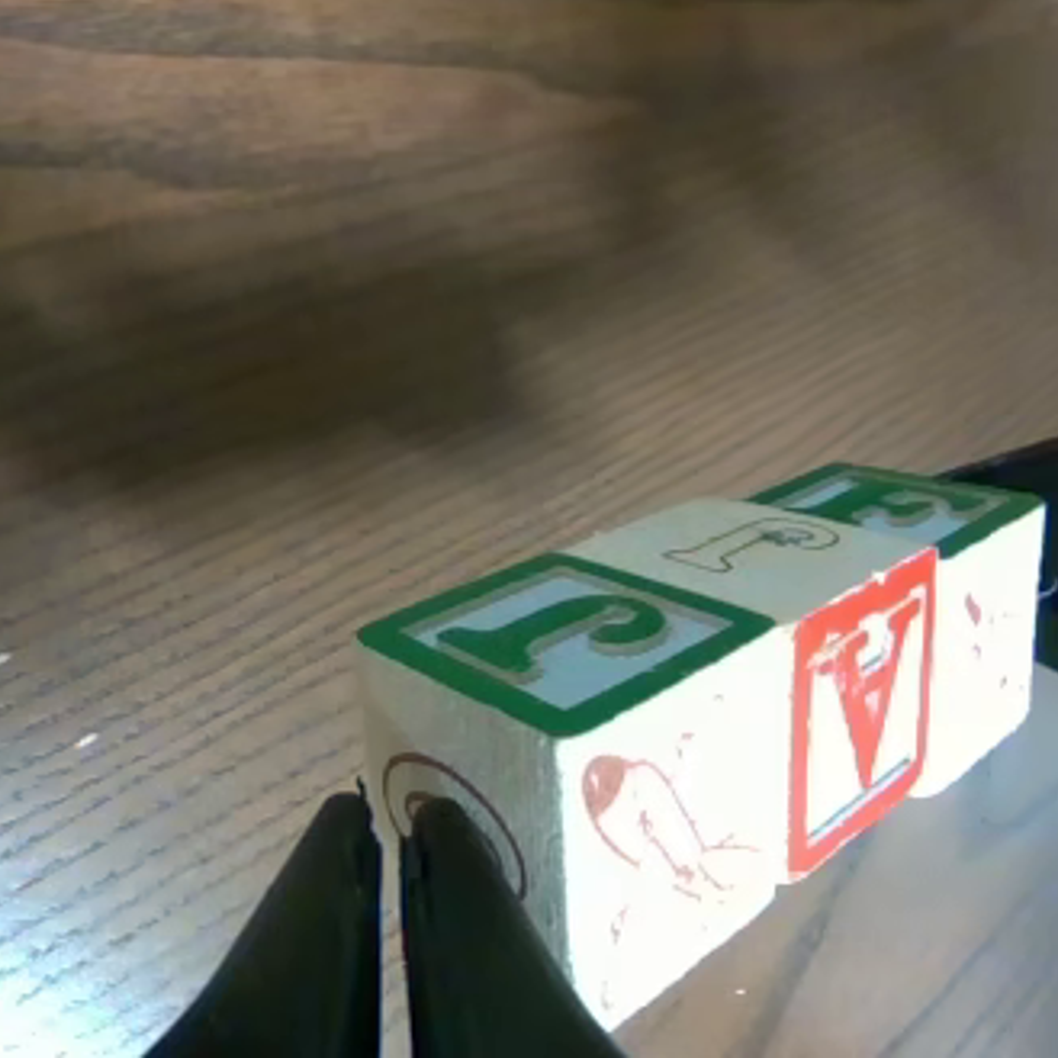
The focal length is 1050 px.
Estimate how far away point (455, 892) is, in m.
0.07
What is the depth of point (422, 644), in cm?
9.6
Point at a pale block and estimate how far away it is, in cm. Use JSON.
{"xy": [651, 693], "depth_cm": 8.5}
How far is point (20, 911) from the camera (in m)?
0.14
